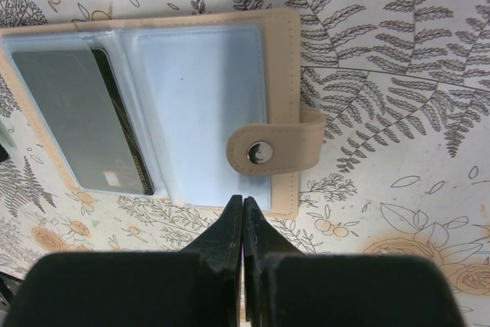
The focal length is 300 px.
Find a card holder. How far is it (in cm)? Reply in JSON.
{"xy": [205, 69], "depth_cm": 12.4}
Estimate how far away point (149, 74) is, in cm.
13.2
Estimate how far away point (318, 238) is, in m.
0.172
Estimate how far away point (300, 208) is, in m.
0.163
